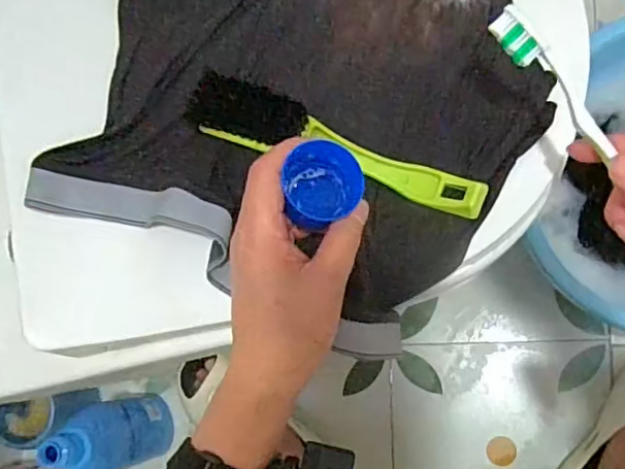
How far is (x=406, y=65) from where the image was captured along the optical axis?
41.6 centimetres

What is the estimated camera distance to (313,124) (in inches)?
16.35

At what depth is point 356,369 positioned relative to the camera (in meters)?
0.803

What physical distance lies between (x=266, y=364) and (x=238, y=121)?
0.617ft

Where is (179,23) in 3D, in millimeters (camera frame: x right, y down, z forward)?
(-90, -146, 454)

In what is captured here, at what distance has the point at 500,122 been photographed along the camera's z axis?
39.5 cm

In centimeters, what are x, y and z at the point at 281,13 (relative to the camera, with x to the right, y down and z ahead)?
(-1.8, -15.0, 44.0)

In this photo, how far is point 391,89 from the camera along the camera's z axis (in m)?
0.416

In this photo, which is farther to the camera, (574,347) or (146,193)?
(574,347)

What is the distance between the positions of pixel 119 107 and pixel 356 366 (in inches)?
19.25

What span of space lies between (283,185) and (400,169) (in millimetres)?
101

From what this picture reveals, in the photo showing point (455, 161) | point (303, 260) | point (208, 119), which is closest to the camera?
point (303, 260)

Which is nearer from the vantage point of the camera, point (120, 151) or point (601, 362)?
point (120, 151)

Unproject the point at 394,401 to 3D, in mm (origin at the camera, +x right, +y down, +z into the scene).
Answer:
(118, 237, 790)

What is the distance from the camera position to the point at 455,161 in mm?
397

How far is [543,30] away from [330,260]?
22.7cm

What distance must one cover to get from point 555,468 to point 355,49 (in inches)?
23.83

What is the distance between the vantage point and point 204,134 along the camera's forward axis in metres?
0.435

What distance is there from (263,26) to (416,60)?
11.1 cm

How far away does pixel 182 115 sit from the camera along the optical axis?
44.3 cm

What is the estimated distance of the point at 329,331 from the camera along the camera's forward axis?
337 mm

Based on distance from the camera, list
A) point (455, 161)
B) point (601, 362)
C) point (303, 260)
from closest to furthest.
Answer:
point (303, 260) → point (455, 161) → point (601, 362)
